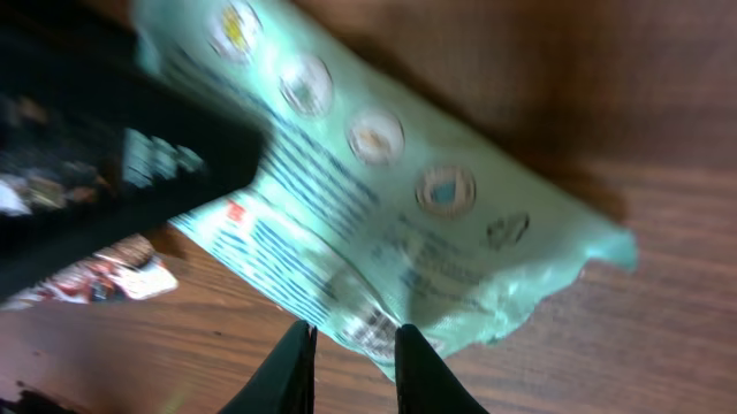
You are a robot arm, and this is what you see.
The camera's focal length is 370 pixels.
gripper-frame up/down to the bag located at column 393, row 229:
2.5 centimeters up
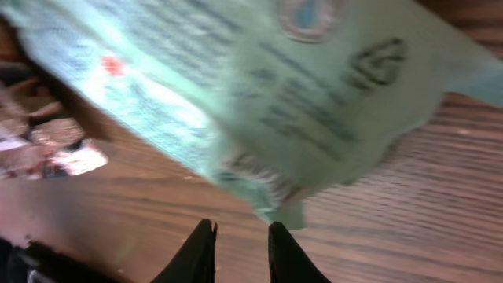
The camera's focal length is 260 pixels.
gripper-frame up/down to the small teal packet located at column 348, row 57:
6.4 centimeters up
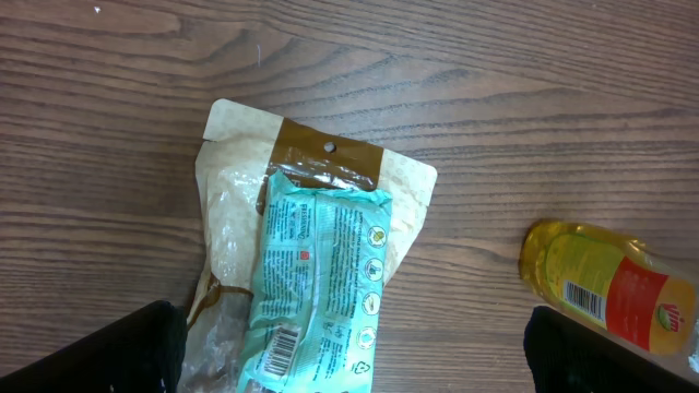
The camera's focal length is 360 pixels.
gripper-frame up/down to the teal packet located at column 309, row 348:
9.1 centimeters down
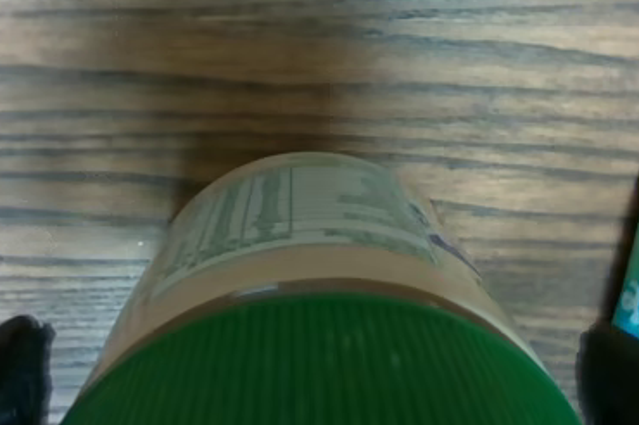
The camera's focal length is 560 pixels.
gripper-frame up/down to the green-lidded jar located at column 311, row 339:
3.3 centimeters up
